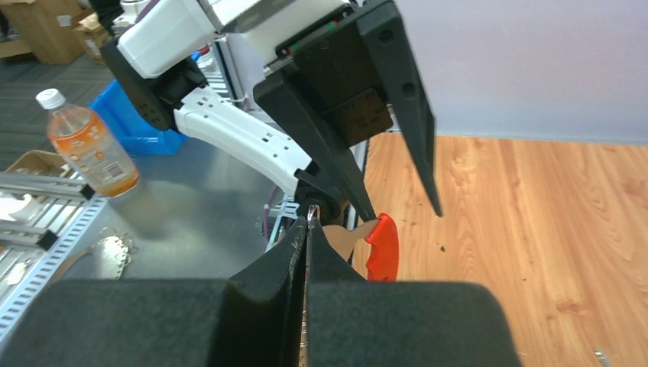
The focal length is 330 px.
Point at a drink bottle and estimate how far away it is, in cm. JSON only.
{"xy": [87, 141], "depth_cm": 52.3}
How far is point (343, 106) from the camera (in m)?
0.215
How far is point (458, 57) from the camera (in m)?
0.589
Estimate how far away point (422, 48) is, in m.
0.592
